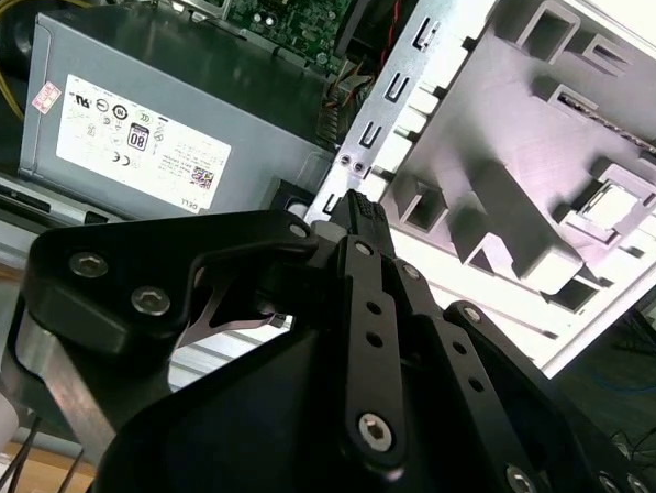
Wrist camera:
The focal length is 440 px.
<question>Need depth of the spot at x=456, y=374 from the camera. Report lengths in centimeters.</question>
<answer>8.4 centimeters</answer>
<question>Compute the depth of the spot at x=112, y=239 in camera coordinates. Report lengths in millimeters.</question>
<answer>84 millimeters</answer>
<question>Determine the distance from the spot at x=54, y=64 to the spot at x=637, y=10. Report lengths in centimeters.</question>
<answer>36.4 centimeters</answer>
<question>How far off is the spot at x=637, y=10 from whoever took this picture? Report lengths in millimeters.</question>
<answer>301 millimeters</answer>
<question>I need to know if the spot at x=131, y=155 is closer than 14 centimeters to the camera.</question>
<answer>no</answer>
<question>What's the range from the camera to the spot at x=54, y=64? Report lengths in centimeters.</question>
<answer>18.9 centimeters</answer>
